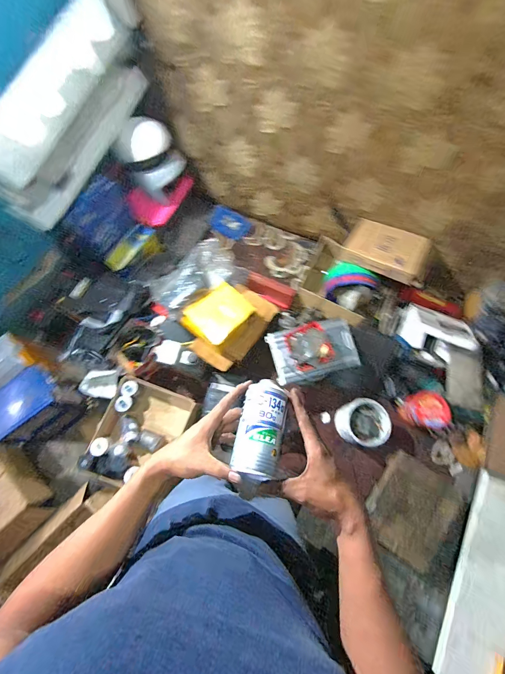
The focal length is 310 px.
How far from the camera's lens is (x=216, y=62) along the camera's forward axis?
3.683 ft

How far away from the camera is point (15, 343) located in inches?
52.78

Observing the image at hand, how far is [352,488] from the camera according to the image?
1.319m

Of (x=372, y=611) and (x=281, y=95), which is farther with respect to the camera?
(x=281, y=95)

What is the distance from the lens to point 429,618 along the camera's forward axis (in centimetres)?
115.3

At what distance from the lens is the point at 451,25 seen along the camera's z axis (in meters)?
0.864

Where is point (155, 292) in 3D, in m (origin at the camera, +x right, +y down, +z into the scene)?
(-0.409, -0.188, 1.295)

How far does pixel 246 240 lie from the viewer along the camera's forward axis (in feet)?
5.549

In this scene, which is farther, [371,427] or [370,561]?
[371,427]

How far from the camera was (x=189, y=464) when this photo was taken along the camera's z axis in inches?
16.37

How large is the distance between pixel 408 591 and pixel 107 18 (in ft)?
7.686

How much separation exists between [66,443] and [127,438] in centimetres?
32.4

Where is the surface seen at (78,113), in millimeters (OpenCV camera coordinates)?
(-594, -763, 1044)

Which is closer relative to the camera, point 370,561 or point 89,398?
point 370,561

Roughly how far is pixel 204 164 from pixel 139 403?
3.727ft

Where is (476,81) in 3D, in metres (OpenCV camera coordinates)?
(0.685, -0.782, 0.936)

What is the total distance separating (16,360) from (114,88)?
109.3 cm

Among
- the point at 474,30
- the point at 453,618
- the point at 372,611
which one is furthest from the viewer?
the point at 453,618

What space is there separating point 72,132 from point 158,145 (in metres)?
0.342

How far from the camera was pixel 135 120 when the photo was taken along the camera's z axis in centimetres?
126.0

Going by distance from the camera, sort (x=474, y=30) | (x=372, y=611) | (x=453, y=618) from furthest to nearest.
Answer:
(x=453, y=618), (x=474, y=30), (x=372, y=611)

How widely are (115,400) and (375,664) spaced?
1.210 m

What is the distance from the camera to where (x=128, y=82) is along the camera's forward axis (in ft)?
3.849
